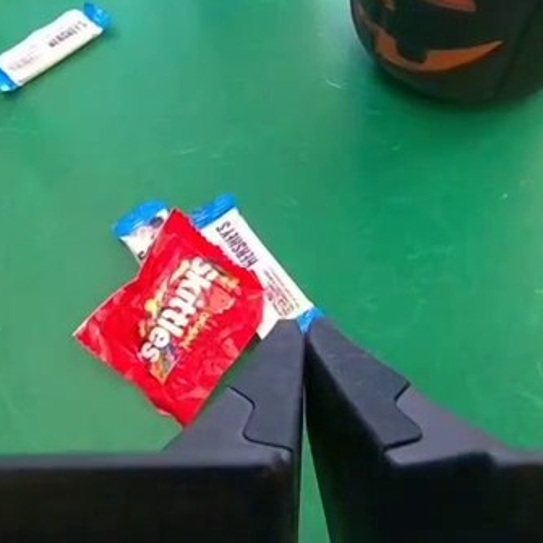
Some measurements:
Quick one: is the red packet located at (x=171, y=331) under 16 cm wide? yes
